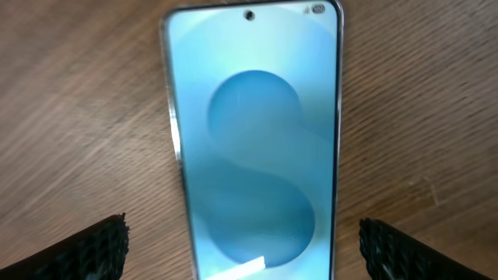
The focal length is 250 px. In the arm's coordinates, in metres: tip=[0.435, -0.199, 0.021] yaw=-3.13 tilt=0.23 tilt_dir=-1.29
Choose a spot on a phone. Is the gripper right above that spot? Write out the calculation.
Phone: pixel (253, 53)
Going straight down, the gripper lands at: (250, 203)
Offset right in the image ≈ 0.001 m
Offset up in the image ≈ 0.065 m
Image right, in the arm's axes = (cos(yaw), sin(yaw)) = (cos(-3.13), sin(-3.13)) = (-1.000, -0.012)
Image up, in the arm's axes = (-sin(yaw), cos(yaw)) = (0.012, -1.000)
Move = offset right × image right + offset up × image up = 0.001 × (-1.000, -0.012) + 0.065 × (0.012, -1.000) = (0.000, -0.065) m
New position = tip + move = (0.435, -0.199) + (0.000, -0.065) = (0.435, -0.264) m
Length of the move = √(0.000² + (-0.065)²) = 0.065 m
Lined up (within 0.02 m)? 0.065 ≥ 0.02, so no
